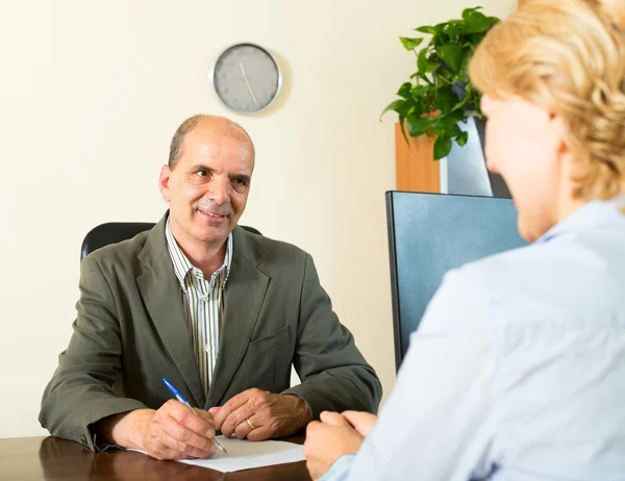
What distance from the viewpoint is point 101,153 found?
343cm

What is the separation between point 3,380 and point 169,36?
168 cm

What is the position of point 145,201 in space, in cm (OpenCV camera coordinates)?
(-75, -18, 348)

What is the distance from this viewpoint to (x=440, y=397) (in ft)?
2.20

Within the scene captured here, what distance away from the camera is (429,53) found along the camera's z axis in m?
3.96

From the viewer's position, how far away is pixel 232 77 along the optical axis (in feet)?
12.0

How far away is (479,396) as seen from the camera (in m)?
0.66

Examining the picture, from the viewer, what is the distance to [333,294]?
3861mm

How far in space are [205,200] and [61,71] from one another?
1728mm

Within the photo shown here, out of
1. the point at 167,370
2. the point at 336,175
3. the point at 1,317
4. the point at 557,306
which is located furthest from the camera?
the point at 336,175

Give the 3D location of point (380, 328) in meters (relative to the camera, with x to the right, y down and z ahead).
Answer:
(0.35, 0.45, 3.98)

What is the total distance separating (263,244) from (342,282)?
1.78m

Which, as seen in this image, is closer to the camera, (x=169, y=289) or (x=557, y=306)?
(x=557, y=306)

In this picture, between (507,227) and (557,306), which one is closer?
(557,306)

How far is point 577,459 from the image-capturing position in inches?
25.9

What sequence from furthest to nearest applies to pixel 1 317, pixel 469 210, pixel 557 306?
pixel 1 317, pixel 469 210, pixel 557 306

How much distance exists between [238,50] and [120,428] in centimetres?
257

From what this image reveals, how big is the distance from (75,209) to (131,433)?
7.04ft

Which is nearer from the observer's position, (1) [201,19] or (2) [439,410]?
(2) [439,410]

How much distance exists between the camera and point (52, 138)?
3.35 m

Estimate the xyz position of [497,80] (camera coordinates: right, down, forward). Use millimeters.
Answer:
(189, -163, 792)

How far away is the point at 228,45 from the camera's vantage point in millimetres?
3666

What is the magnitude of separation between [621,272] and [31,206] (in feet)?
9.84
